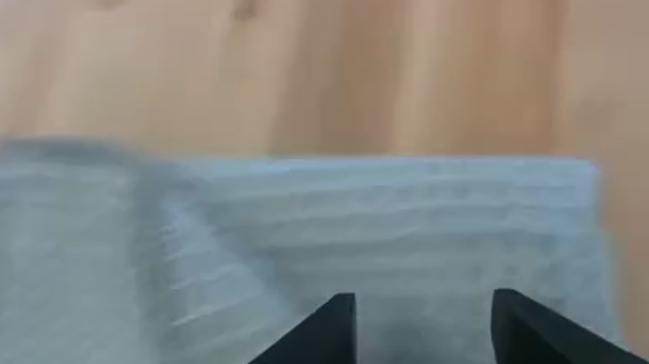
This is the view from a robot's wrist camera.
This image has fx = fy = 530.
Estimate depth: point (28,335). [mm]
164 mm
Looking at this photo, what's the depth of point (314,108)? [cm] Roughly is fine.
16 cm
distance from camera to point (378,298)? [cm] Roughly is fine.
13 cm
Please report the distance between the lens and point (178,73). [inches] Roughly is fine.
7 in
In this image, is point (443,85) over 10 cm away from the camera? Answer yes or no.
Yes
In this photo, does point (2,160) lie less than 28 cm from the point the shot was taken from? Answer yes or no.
Yes
